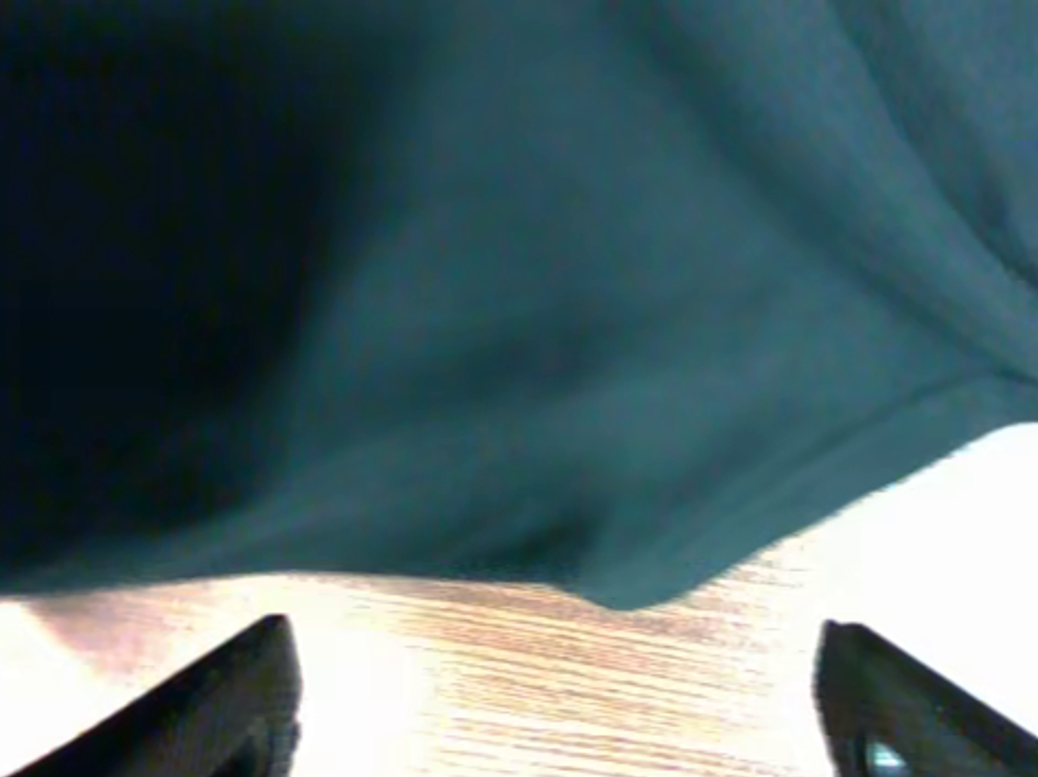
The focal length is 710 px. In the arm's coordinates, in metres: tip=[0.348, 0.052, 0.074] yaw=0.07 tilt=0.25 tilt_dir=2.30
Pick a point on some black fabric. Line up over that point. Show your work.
Black fabric: pixel (452, 287)
Where the gripper would land: (629, 446)
Offset right in the picture ≈ -0.047 m
Offset up in the picture ≈ 0.039 m
Picture right, in the arm's axes = (cos(yaw), sin(yaw)) = (cos(0.07), sin(0.07)) = (0.998, 0.070)
Picture up, in the arm's axes = (-sin(yaw), cos(yaw)) = (-0.070, 0.998)
Move = offset right * picture right + offset up * picture up = -0.047 * (0.998, 0.070) + 0.039 * (-0.070, 0.998) = (-0.050, 0.036) m
New position = tip + move = (0.348, 0.052) + (-0.050, 0.036) = (0.298, 0.088) m
Length of the move = sqrt((-0.050)^2 + 0.036^2) = 0.062 m
Lined up before the move (within 0.02 m)? 0.062 >= 0.02, so no
